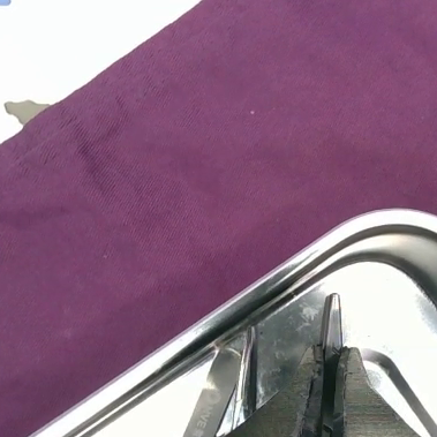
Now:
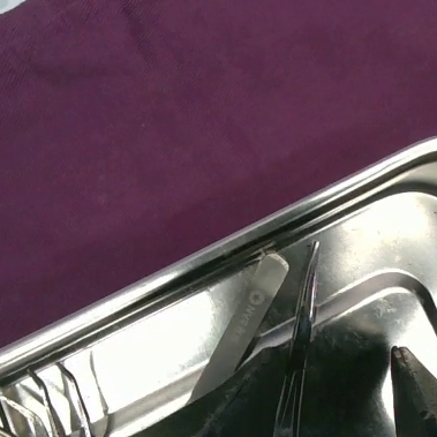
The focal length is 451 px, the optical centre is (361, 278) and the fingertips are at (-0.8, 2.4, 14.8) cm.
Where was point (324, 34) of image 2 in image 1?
[280, 146]
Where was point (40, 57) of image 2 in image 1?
[1, 203]
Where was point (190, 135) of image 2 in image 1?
[153, 260]
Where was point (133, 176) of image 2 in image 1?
[97, 307]
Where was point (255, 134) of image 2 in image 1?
[216, 249]
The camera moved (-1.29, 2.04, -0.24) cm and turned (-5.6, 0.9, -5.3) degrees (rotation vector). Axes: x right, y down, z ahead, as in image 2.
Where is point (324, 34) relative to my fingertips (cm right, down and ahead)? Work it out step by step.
Match in image 1: (280, 146)
Lens distortion: small
Corrected for the turn = (280, 146) rotated by (5.6, -0.9, 5.3) degrees = (285, 89)
Disparity in y = 89 − 34 = 55 px
Pixels from centre = 89 − 278 = -189 px
Depth = (focal length × move down − pixels from centre × move ahead) ÷ disparity = (451 × 2.04 − (-189) × (-0.24)) ÷ 55 = (920.04 − 45.36) ÷ 55 = 874.68 ÷ 55 = 15.9 cm
Right of the camera = (x − centre x) × depth ÷ focal length = (324 − 361) × 15.9 ÷ 451 = -1.3 cm
Down from the camera = (y − centre y) × depth ÷ focal length = (34 − 278) × 15.9 ÷ 451 = -8.6 cm
Offset = (right, down, depth) − fingertips = (-1.3, -8.6, 15.9) − (-0.8, 2.4, 14.8) = (-0.5, -11.0, 1.1) cm
Would the fingertips close on that exact spot? no
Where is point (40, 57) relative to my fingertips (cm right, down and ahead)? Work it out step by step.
Match in image 1: (1, 203)
Lens distortion: small
Corrected for the turn = (1, 203) rotated by (5.6, -0.9, 5.3) degrees = (-9, 121)
Disparity in y = 121 − 57 = 64 px
Pixels from centre = 121 − 278 = -157 px
Depth = (focal length × move down − pixels from centre × move ahead) ÷ disparity = (451 × 2.04 − (-157) × (-0.24)) ÷ 64 = (920.04 − 37.68) ÷ 64 = 882.36 ÷ 64 = 13.8 cm
Right of the camera ≈ -10.0 cm
Down from the camera ≈ -6.9 cm
Offset = (right, down, depth) − fingertips = (-10.0, -6.9, 13.8) − (-0.8, 2.4, 14.8) = (-9.2, -9.3, -1.0) cm
Would the fingertips close on that exact spot? no
